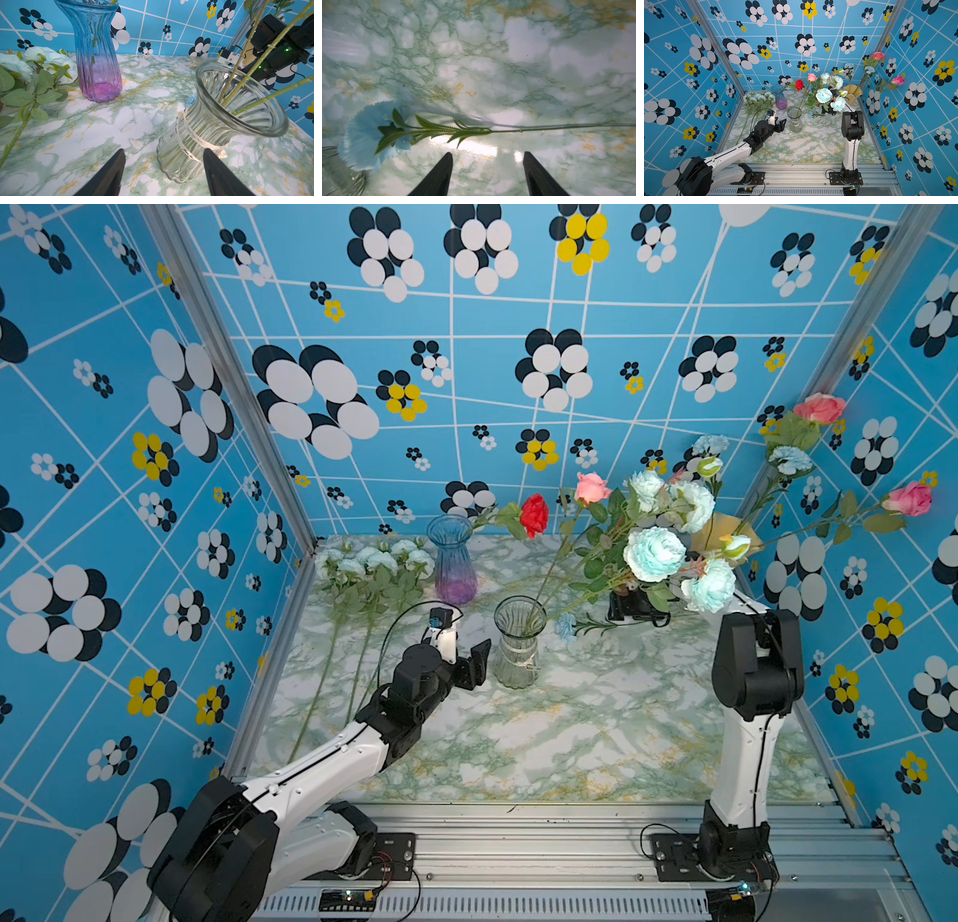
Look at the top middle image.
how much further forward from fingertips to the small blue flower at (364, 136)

About 0.021 meters along the axis.

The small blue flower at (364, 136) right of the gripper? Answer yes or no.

No

